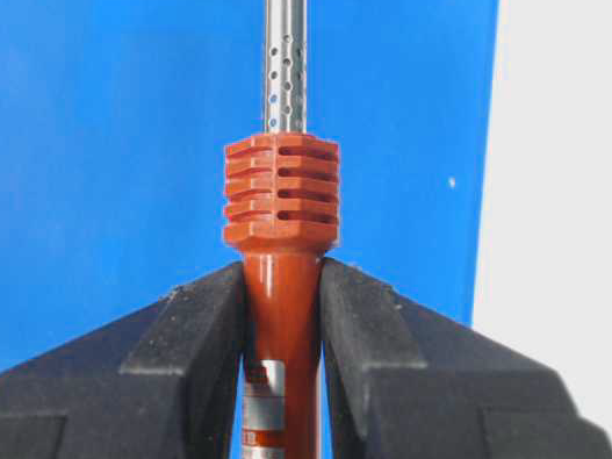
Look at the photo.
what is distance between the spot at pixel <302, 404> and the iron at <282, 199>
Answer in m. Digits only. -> 0.041
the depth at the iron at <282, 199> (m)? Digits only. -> 0.146
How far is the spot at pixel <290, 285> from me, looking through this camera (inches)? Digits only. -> 5.8
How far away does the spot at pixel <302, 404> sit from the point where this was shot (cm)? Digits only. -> 14.8
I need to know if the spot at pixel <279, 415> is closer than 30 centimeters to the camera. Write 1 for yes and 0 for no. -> 1
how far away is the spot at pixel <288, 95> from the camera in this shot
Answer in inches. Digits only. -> 6.1
